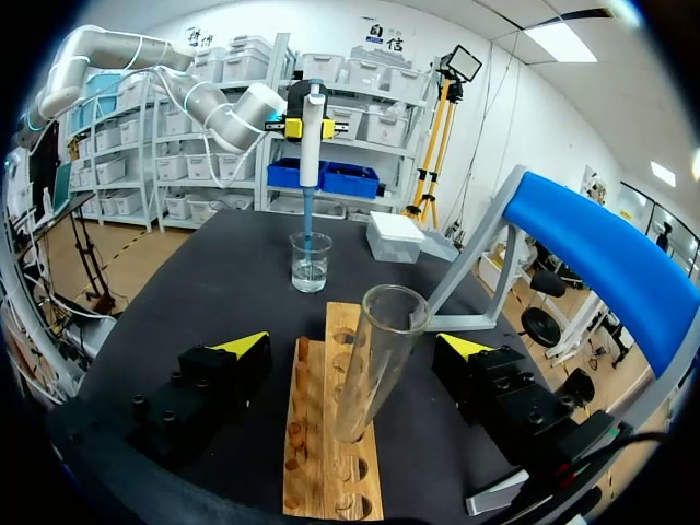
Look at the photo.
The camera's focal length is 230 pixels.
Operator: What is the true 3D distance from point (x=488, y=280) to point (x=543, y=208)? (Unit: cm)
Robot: 209.2cm
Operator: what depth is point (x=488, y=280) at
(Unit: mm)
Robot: 1945mm
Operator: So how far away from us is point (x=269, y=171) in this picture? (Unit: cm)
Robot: 156.3cm
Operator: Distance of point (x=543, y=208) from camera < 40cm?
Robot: yep
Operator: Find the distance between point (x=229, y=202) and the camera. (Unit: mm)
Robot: 1830mm
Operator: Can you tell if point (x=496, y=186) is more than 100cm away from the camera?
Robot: yep
